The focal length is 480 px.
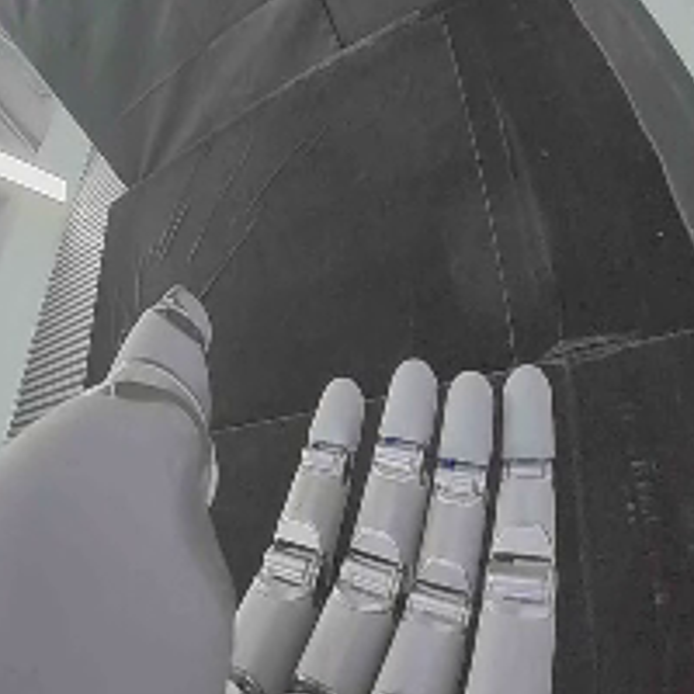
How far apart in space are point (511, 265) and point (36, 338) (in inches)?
55.15

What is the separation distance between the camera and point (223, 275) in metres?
1.005

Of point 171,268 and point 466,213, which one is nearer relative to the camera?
point 466,213

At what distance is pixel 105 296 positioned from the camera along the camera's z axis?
1.166 metres

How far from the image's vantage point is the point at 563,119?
0.816 m

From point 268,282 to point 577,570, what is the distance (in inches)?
26.93

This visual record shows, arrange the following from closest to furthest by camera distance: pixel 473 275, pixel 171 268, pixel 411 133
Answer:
pixel 473 275 → pixel 411 133 → pixel 171 268

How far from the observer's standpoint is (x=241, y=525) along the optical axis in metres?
0.769

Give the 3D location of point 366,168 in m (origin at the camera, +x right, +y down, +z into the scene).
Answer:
(0.047, -0.287, 0.955)

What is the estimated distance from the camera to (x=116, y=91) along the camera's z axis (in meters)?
1.150

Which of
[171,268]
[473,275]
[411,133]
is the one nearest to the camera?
[473,275]

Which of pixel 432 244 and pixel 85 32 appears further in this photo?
pixel 85 32

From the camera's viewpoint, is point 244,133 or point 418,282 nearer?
point 418,282

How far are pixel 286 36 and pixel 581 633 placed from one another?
3.777 feet

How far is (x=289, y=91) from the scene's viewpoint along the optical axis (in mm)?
1140

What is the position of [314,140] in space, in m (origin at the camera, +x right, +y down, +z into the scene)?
(-0.060, -0.371, 1.042)

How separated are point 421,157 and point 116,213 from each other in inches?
36.27

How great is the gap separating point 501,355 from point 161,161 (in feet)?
3.474

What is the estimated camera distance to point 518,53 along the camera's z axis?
0.891m

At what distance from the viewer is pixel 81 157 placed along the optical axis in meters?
1.771

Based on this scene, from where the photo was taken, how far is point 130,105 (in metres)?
1.182

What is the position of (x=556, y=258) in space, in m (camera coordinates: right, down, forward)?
(0.343, -0.117, 0.756)

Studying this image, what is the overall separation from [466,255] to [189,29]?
81.7cm
